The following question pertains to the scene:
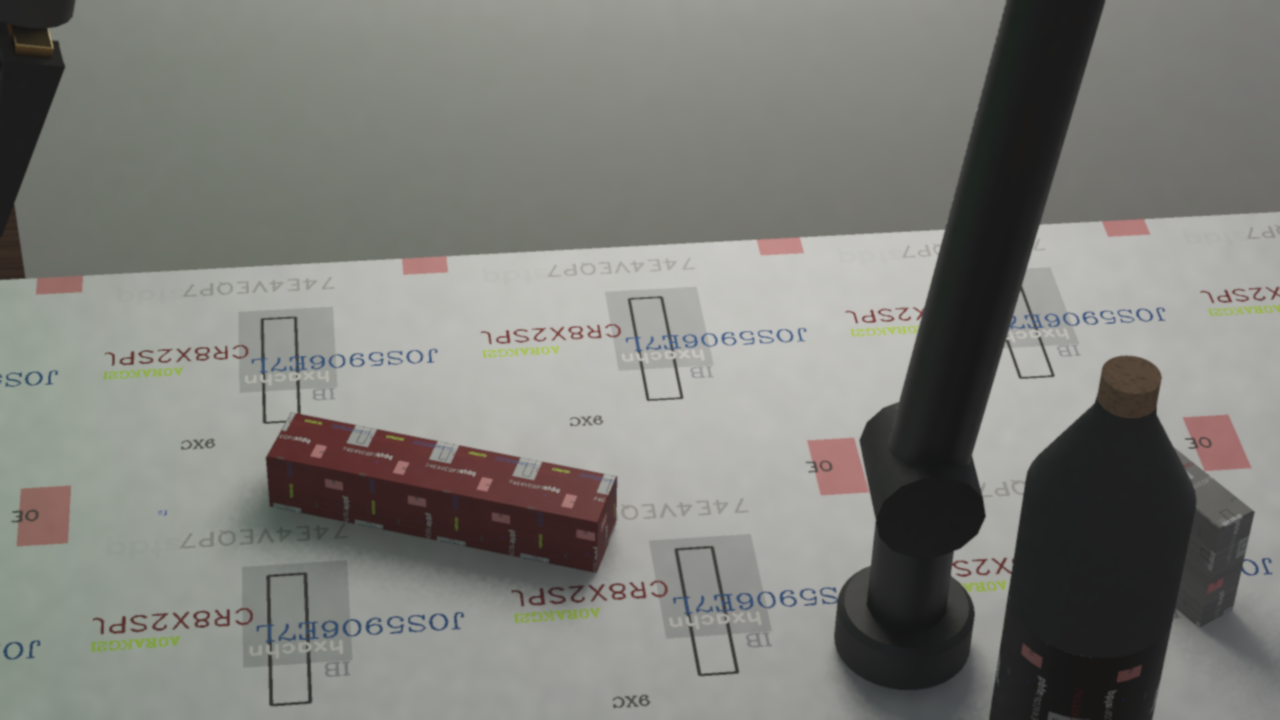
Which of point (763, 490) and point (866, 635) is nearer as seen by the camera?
point (866, 635)

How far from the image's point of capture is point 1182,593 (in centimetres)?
168.2

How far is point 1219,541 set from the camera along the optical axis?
1.635 metres

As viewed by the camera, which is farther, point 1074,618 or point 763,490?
point 763,490

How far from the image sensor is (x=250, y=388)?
1.832m

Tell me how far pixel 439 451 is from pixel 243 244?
587 mm

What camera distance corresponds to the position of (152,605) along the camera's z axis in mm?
1674

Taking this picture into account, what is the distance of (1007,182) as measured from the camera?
141.9cm

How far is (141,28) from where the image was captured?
211.4 centimetres

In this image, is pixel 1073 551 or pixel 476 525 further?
pixel 476 525

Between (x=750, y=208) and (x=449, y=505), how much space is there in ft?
2.179

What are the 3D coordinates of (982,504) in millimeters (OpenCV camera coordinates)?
(192, 81, 1548)

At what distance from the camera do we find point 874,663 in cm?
162.3

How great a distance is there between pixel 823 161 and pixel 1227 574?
704 millimetres

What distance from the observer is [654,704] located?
5.320 ft

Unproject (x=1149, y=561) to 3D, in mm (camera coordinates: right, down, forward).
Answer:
(258, 102, 1403)

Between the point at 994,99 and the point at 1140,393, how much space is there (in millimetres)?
166

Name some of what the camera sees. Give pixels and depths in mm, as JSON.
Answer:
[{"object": "bottle", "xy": [1097, 561], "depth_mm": 1401}]
